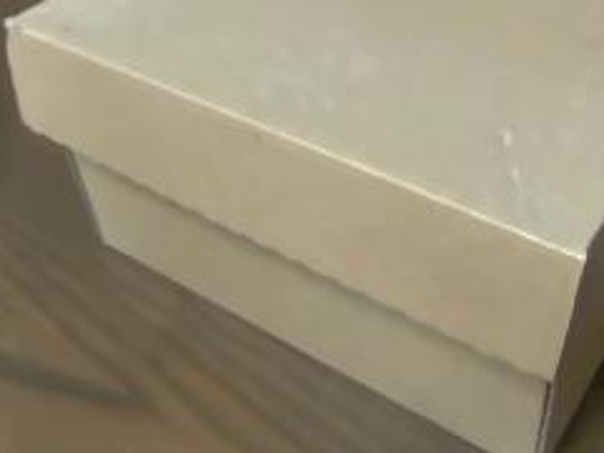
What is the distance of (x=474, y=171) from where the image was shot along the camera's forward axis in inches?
7.62

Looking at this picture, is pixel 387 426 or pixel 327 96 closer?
pixel 327 96

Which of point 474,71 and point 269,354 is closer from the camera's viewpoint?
point 474,71

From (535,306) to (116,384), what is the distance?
0.528ft

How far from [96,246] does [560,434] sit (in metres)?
0.193

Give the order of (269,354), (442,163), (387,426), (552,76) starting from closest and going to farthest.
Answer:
(442,163) → (552,76) → (387,426) → (269,354)

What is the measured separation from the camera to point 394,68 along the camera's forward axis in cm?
22.7

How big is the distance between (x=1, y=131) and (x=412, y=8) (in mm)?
237

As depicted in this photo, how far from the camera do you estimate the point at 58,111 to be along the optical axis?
0.267 m

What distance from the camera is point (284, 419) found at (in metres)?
0.272

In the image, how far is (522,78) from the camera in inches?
8.65

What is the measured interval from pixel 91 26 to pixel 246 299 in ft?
0.348

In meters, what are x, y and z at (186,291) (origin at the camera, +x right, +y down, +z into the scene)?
(-0.044, 0.025, 0.316)

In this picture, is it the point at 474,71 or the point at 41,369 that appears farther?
the point at 41,369

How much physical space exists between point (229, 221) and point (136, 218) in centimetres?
7.3

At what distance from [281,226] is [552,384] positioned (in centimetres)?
8.2

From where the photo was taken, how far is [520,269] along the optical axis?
18.3 cm

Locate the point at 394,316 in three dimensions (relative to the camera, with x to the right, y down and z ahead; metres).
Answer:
(0.027, 0.026, 0.236)

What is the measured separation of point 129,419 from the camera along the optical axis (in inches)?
10.96

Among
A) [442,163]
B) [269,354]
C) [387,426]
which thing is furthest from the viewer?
[269,354]

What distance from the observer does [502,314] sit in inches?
7.59

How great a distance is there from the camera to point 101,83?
0.807 ft

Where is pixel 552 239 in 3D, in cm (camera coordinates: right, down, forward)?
(5.5, 0.3, 17.6)
